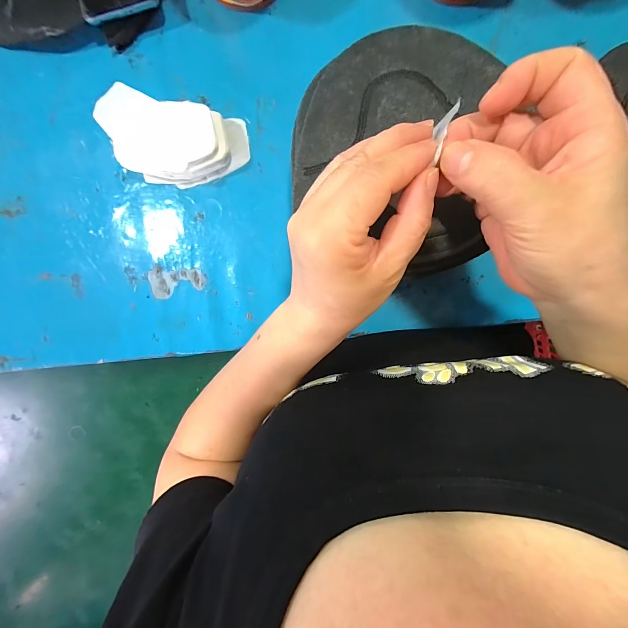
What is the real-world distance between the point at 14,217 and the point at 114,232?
0.113 metres

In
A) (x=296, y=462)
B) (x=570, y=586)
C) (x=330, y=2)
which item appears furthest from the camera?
(x=330, y=2)

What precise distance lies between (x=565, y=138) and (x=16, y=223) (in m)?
0.490

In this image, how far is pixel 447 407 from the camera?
18.6 centimetres

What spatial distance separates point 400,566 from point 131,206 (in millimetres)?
385

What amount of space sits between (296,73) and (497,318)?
1.030 feet

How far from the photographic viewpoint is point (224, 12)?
303mm

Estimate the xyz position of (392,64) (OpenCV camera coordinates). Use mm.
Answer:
(61, -192, 241)

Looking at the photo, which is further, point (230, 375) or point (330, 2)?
point (330, 2)

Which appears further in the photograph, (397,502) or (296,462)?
(296,462)

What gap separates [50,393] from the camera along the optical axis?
4.003 ft

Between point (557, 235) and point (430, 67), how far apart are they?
17.9 centimetres

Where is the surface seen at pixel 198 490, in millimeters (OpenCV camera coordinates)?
(-84, 129, 228)

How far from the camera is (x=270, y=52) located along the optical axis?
304mm

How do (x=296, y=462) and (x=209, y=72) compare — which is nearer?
(x=296, y=462)

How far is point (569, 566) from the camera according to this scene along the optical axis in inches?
4.90

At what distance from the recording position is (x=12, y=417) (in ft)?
4.122

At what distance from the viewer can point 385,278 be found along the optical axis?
0.173 meters

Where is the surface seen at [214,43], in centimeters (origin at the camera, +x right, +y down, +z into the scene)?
(-9.8, -26.6, 30.7)

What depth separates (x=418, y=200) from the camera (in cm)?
16.0

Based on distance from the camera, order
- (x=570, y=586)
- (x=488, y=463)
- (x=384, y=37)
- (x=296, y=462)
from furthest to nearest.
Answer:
(x=384, y=37), (x=296, y=462), (x=488, y=463), (x=570, y=586)

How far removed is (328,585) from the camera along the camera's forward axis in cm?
13.9

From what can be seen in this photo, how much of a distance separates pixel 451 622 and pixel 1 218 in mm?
509
